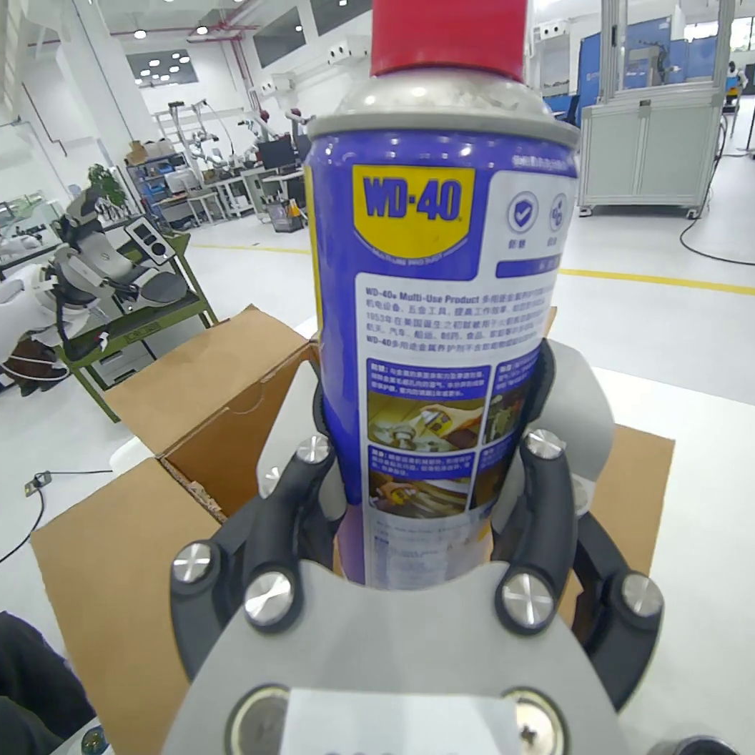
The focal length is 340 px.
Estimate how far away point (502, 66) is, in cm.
6.2
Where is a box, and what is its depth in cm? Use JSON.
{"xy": [204, 407], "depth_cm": 40.5}
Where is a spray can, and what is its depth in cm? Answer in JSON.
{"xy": [442, 174], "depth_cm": 5.7}
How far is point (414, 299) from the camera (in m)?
0.067
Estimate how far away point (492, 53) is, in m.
0.061
